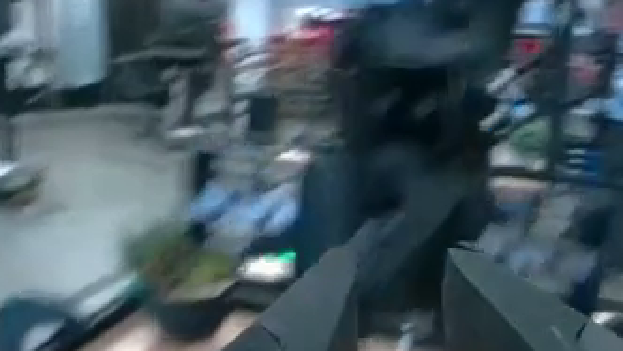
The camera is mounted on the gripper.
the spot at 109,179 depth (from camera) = 183.7 in.
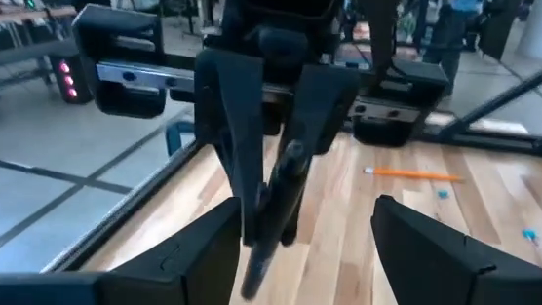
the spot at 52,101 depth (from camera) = 130.5 in.
